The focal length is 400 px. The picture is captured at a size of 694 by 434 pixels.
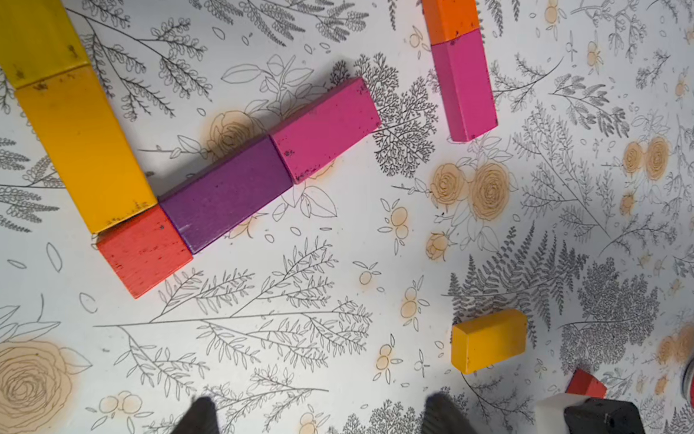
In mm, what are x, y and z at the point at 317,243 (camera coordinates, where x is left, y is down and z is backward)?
(18, 14, -233)

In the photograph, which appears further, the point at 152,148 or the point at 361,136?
the point at 361,136

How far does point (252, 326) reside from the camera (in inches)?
8.75

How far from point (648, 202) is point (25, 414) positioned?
0.50m

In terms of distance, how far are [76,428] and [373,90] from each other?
8.83 inches

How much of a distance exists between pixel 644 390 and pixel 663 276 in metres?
0.12

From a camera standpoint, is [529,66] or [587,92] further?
[587,92]

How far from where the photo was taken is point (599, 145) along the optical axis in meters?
0.35

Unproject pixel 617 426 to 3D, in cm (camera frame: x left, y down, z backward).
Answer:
(-15.3, 11.1, -25.0)

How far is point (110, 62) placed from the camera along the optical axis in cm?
16.4

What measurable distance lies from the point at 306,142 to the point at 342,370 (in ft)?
0.46

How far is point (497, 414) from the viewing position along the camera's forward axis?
0.34 m

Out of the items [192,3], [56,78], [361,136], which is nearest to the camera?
[56,78]

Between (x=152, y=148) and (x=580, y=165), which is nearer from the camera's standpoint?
(x=152, y=148)

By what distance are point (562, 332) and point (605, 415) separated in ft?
0.42

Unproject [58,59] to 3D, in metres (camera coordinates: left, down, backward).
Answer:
(0.114, -0.058, -0.144)

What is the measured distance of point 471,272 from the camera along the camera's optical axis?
0.30 meters

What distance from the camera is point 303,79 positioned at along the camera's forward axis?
211 mm

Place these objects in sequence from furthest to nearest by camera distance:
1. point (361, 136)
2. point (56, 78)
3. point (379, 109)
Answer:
point (379, 109)
point (361, 136)
point (56, 78)

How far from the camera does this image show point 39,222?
16.3 centimetres

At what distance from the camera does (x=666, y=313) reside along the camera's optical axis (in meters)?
0.46

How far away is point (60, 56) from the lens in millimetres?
144

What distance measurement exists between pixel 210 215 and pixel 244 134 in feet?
0.14
